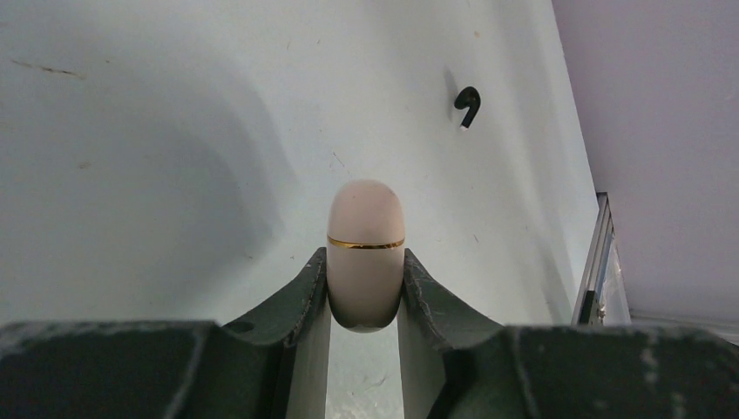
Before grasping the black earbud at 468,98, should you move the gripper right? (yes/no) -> yes
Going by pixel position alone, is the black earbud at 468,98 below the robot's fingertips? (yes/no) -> no
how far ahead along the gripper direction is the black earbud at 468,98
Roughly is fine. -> approx. 6 inches
